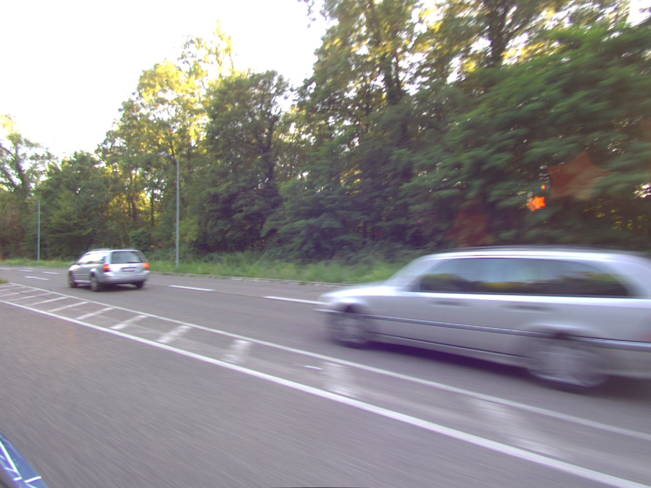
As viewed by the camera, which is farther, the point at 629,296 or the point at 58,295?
the point at 58,295

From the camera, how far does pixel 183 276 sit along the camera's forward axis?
2269 cm

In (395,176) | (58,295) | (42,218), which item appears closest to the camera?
(58,295)

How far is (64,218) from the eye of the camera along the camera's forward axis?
45592 millimetres

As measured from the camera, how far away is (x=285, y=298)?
11.7 meters

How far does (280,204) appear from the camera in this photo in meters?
30.2

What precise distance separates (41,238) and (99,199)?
7.63 metres

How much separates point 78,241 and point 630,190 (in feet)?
183

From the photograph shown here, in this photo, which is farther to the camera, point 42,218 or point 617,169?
point 42,218

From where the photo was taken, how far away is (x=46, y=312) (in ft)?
31.2

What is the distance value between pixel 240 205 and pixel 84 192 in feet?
104

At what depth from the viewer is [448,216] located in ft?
61.8

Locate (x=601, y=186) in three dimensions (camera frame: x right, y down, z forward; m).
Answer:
(8.82, -1.79, 13.02)

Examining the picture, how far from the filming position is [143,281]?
527 inches

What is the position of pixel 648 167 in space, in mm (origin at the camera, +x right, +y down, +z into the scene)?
(10050, -2305, 12728)

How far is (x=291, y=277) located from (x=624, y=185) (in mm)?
12308

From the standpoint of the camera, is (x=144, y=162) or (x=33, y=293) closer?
(x=33, y=293)

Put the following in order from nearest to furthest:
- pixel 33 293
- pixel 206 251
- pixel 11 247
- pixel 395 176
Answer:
pixel 33 293
pixel 395 176
pixel 206 251
pixel 11 247

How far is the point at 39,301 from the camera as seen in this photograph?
1172 cm

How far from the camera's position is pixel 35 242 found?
54.4m

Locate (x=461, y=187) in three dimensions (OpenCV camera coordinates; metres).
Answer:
(5.53, -2.25, 16.57)

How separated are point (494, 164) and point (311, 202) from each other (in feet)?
40.3

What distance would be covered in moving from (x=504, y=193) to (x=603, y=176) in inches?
121
